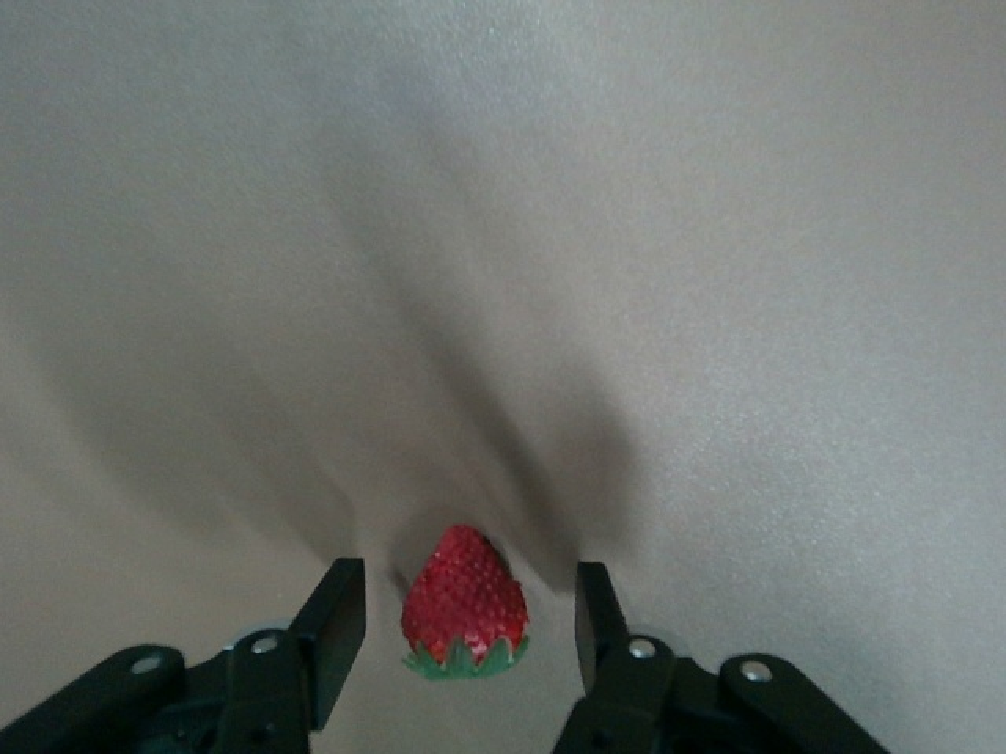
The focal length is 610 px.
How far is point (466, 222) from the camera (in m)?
0.15
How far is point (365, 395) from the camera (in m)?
0.16
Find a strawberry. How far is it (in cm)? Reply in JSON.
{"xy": [466, 611], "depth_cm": 14.1}
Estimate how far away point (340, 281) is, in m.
0.15
